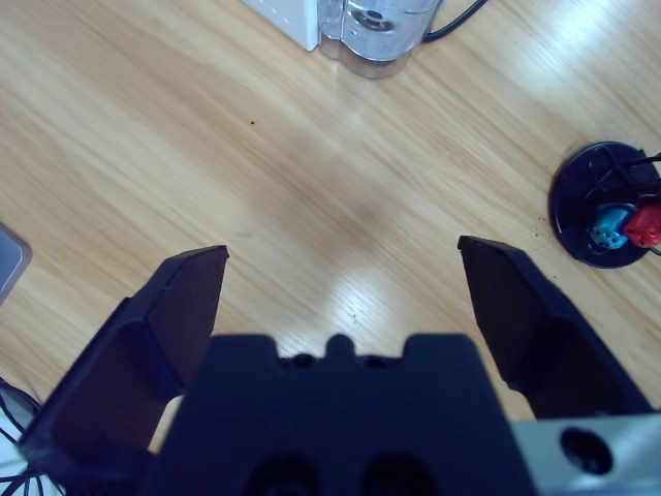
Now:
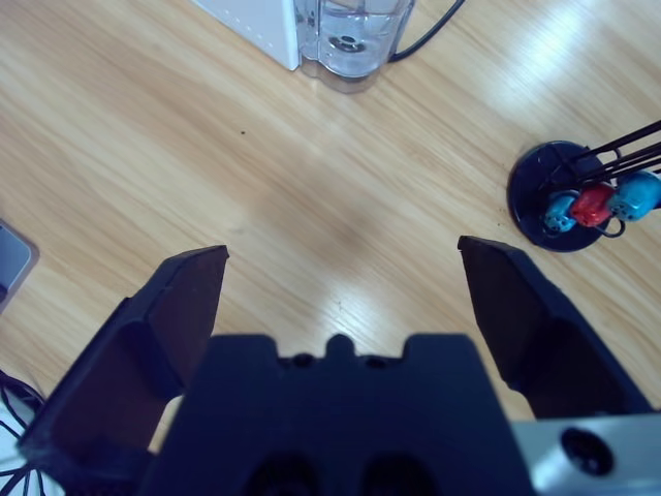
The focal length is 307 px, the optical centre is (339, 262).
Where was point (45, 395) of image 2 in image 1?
[42, 399]
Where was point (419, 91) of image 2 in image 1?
[455, 78]
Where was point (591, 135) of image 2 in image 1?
[646, 137]
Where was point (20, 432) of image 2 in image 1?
[17, 437]
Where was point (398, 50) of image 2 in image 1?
[433, 29]
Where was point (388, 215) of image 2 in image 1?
[412, 221]
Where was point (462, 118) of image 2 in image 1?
[502, 110]
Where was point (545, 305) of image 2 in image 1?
on the gripper
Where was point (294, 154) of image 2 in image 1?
[309, 149]
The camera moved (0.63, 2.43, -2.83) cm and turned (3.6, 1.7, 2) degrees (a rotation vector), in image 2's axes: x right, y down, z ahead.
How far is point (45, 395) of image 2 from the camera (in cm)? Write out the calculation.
Match in image 1: (42, 399)
Lens distortion: too large to triangulate
Depth ≈ 26.5 cm
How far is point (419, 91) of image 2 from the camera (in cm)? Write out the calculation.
Match in image 1: (455, 78)
Lens distortion: small
Without the rotation = (455, 78) rotated by (-3.6, -1.7, -2) degrees = (435, 101)
Shift in x = 435 - 419 = 16 px
Pixels from centre = 435 - 339 = 96 px
Depth = (focal length × move right - pixels from centre × move ahead) / shift = (307 × 0.63 - 96 × (-2.83)) / 16 = (193.41 - (-271.68)) / 16 = 465.09 / 16 = 29.1 cm
